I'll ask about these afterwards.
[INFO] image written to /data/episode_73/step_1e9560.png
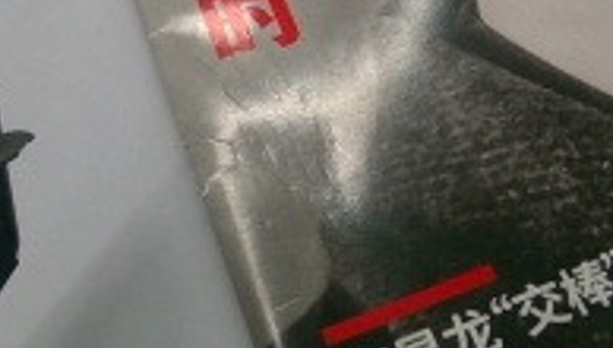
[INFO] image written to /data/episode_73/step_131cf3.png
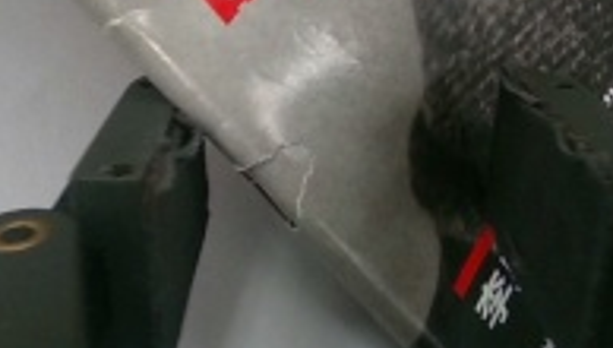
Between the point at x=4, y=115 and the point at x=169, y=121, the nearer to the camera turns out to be the point at x=169, y=121.
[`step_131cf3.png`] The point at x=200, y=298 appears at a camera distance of 119 millimetres.
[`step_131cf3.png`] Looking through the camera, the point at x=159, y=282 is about 70 millimetres away.
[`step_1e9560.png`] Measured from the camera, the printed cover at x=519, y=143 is 123 millimetres away.
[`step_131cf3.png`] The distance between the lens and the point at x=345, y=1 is 84 millimetres.
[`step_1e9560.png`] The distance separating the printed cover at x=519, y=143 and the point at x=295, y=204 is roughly 42 millimetres.
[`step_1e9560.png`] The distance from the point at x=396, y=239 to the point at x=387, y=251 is 3 millimetres.
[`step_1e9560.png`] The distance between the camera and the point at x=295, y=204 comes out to 121 millimetres.
